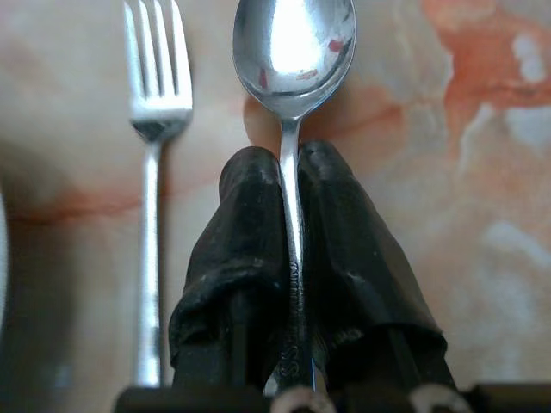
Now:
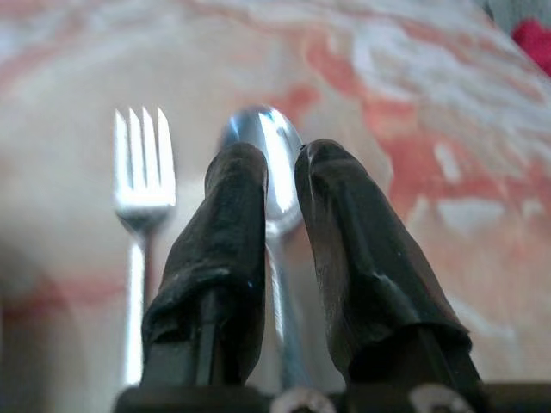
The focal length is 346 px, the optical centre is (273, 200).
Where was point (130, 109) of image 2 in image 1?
[141, 3]
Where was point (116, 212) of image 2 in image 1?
[132, 122]
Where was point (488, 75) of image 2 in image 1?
out of view
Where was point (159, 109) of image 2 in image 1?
[177, 2]
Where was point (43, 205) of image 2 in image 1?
[59, 114]
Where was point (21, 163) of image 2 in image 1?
[35, 68]
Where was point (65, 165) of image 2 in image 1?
[78, 71]
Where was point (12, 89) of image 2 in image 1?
out of view
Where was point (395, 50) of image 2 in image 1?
out of view
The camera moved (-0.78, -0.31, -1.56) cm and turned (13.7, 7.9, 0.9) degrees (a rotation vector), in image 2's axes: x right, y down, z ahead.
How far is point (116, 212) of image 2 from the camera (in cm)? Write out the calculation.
Match in image 1: (132, 122)
Lens distortion: small
With the camera's turn undone = (132, 122) rotated by (-13.7, -7.9, -0.9) degrees = (76, 206)
Disparity in x = 76 − 116 = -40 px
Pixels from centre = 76 − 273 = -197 px
Depth = (focal length × move right − pixels from centre × move ahead) / disparity = (346 × (-0.78) − (-197) × (-1.56)) / (-40) = (-269.88 − 307.32) / (-40) = -577.2 / (-40) = 14.4 cm
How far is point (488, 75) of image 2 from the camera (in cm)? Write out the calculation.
Match in image 1: out of view, so can't triangulate
Estimated depth ≈ 24.9 cm
